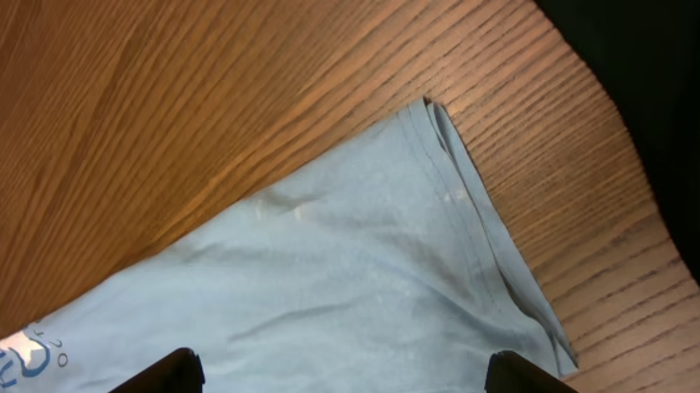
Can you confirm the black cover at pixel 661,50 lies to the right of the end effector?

Yep

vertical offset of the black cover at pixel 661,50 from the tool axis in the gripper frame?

Shift 7 cm up.

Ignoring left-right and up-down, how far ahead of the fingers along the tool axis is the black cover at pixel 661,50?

I'd say 12 cm.

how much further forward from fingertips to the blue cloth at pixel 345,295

Around 15 cm to go.

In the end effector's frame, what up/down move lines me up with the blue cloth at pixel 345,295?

Move 8 cm down.

